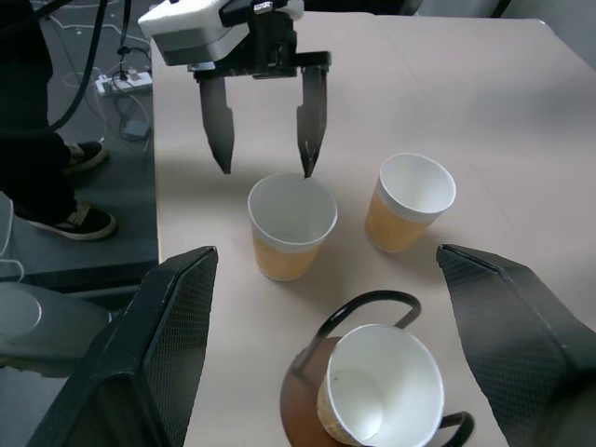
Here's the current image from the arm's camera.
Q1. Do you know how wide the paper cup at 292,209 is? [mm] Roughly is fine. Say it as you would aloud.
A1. sixty-five millimetres

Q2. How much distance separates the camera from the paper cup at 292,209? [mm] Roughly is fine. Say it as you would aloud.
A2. three hundred forty millimetres

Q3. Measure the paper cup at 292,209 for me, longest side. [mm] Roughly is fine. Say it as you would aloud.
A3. ninety-seven millimetres

